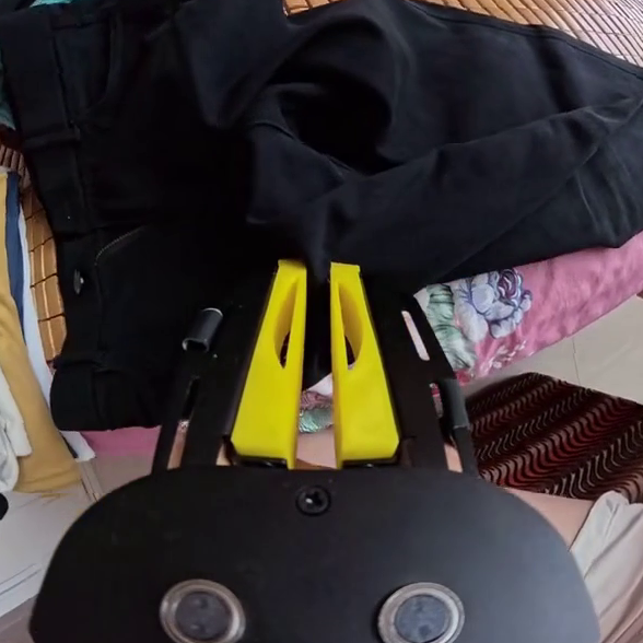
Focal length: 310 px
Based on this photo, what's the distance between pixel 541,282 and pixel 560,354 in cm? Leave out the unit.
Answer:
73.4
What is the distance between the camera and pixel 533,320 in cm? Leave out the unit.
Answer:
22.2
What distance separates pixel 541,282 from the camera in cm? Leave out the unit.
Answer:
21.4
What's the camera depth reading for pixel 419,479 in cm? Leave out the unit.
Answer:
5.5
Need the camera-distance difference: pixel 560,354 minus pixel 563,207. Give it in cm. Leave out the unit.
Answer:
55.0
